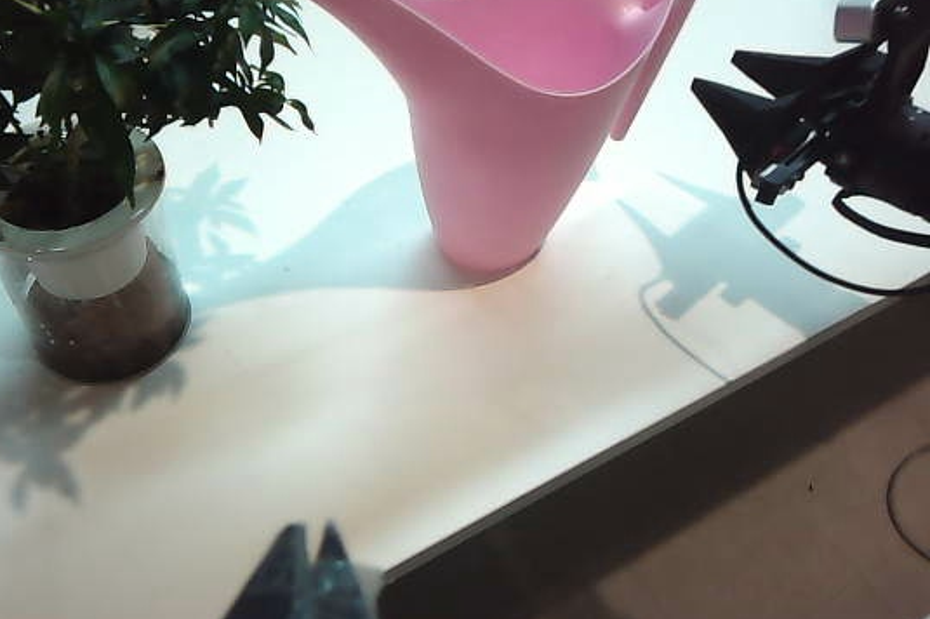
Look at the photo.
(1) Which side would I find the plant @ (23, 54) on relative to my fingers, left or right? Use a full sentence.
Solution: The side of the gripper that the plant @ (23, 54) is on is the left.
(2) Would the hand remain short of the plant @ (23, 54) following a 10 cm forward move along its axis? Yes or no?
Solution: Yes
